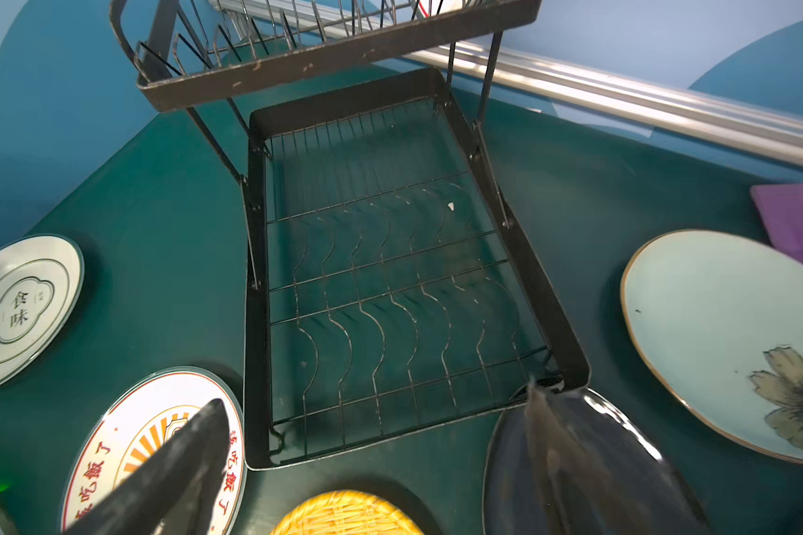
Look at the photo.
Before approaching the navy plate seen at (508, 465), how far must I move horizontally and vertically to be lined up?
Move 12.0 cm right and 19.7 cm down.

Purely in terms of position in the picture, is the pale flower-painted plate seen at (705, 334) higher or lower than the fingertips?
The pale flower-painted plate seen at (705, 334) is higher in the picture.

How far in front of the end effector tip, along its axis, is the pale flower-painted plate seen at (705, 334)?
Around 16.7 cm forward.

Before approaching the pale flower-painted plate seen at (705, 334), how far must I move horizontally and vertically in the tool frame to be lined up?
It's 33.0 cm right and 13.5 cm down in the gripper's frame.

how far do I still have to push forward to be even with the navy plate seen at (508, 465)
Around 9.2 cm to go.

